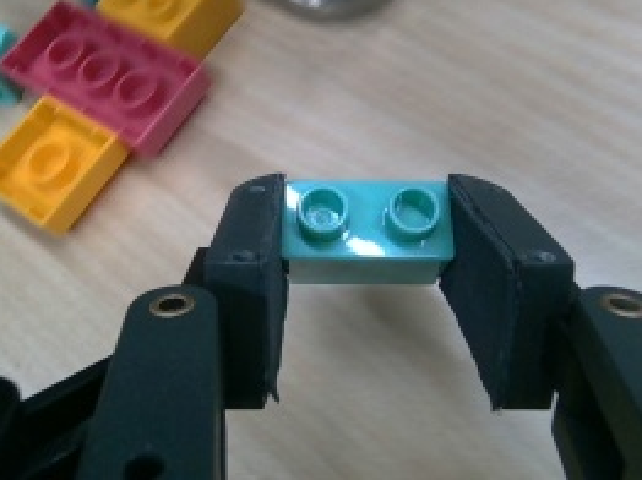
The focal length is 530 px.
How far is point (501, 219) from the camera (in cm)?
8.2
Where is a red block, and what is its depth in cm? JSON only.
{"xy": [133, 82], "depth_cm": 16.2}
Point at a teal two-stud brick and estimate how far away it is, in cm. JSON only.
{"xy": [368, 228], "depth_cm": 9.3}
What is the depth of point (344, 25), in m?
0.173
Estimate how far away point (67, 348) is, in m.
0.139
